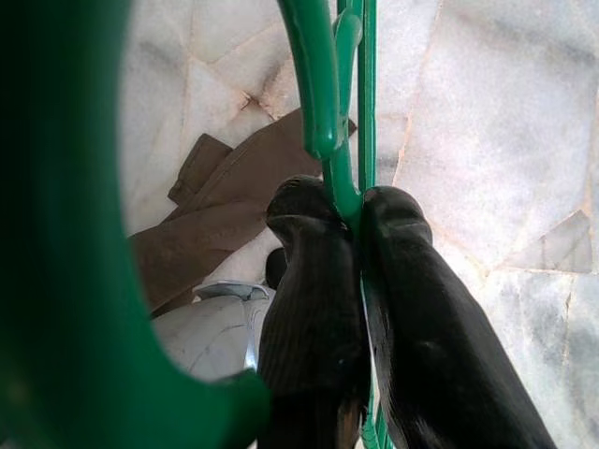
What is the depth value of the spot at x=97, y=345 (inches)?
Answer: 2.5 in
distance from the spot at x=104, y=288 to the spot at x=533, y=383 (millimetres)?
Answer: 729 mm
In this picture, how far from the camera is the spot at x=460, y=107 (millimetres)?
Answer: 615 mm
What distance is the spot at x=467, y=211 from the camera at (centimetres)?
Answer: 61.7 cm
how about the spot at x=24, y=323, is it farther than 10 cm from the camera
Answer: Nope
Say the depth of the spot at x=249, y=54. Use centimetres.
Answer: 64.5 cm
